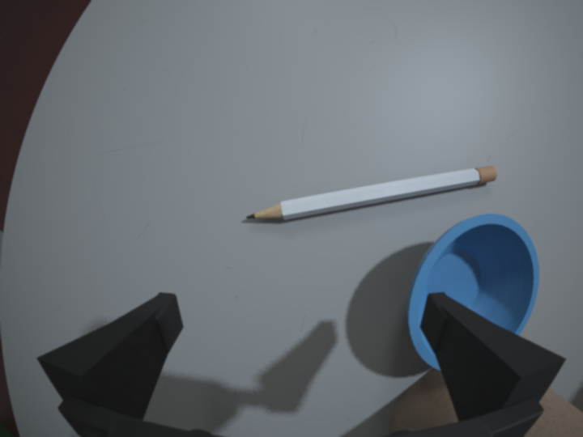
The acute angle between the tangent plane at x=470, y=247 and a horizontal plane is 50°.
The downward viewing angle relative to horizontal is 87°.
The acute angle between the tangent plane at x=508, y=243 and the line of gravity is 26°.
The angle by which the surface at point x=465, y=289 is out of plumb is 90°.
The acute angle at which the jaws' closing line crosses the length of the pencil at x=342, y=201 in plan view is 10°.
